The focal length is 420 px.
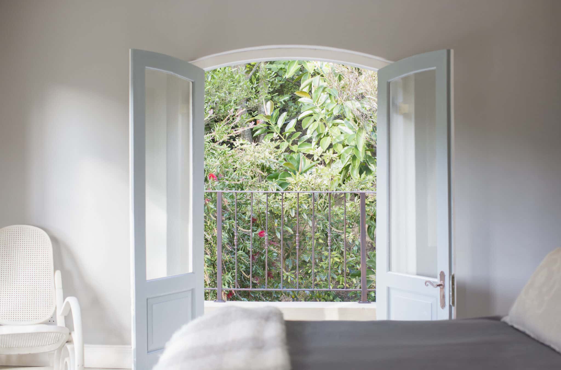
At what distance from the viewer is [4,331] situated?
2.34m

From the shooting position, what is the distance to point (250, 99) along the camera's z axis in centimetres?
535

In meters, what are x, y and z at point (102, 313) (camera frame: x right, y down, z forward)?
(-1.22, 0.88, 2.88)

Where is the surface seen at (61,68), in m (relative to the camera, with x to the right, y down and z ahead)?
(-1.50, -0.80, 2.88)

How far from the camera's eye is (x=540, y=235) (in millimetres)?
2631

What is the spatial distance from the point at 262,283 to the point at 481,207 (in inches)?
111

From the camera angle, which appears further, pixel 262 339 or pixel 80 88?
pixel 80 88

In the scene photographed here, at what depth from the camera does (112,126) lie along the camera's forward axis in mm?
2859

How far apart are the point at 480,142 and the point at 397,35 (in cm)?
88

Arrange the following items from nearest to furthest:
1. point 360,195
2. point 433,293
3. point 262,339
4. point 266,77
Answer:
1. point 262,339
2. point 433,293
3. point 360,195
4. point 266,77

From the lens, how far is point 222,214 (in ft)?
15.4

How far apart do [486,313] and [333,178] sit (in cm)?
248

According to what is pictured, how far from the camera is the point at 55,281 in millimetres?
2662

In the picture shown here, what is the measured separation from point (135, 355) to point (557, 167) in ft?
9.11

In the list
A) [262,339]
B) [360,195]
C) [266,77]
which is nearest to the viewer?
[262,339]

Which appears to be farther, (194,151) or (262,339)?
(194,151)

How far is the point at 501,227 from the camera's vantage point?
2.67 meters

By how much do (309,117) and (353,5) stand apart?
2.22 metres

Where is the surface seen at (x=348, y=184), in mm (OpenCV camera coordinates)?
(787, -8, 4848)

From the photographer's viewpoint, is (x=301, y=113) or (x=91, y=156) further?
(x=301, y=113)

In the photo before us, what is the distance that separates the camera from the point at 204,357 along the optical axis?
43.2 inches

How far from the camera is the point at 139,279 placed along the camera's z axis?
7.82ft

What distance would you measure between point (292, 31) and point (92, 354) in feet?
8.47
